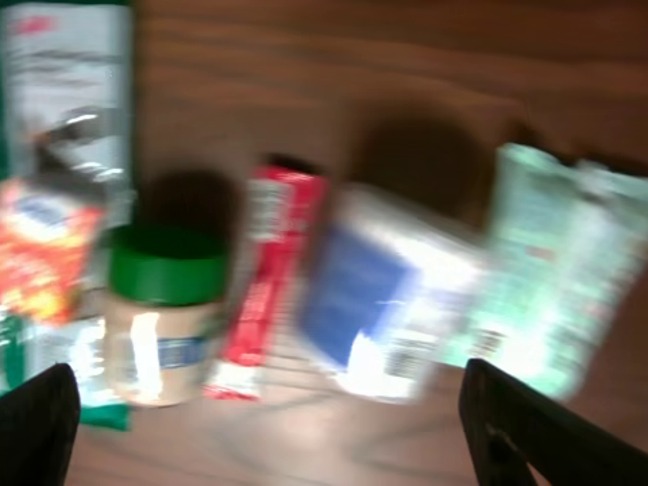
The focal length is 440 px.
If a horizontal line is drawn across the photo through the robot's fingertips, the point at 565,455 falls below it.
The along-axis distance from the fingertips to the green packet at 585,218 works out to 5.0 in.
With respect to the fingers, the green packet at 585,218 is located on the right.
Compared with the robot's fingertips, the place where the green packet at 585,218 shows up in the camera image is higher.
